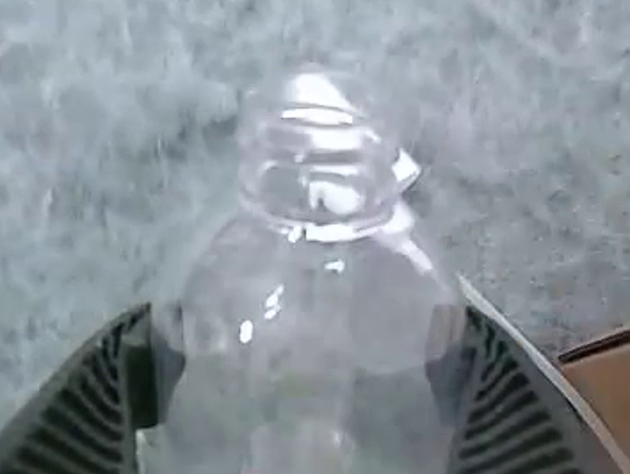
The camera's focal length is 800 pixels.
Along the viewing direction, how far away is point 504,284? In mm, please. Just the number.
221
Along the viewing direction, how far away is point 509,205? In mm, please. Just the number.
228
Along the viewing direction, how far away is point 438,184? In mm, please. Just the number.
225
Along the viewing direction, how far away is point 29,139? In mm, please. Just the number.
209
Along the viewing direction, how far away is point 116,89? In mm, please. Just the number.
216
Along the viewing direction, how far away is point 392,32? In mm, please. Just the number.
236
